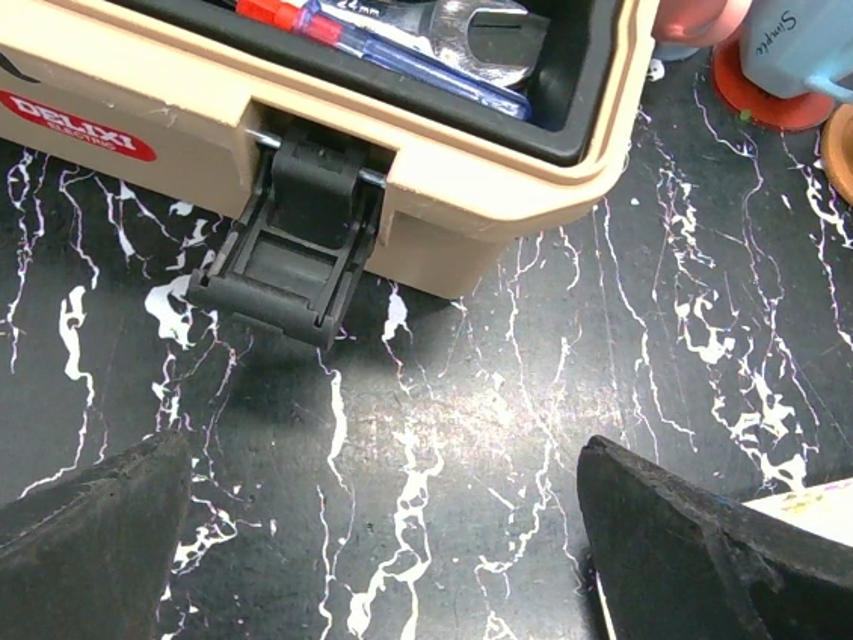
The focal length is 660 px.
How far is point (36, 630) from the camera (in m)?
0.085
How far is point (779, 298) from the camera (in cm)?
40.1
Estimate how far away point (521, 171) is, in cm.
20.7
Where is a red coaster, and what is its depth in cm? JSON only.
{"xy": [784, 113], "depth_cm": 42.6}
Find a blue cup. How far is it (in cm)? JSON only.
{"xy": [811, 38], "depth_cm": 36.7}
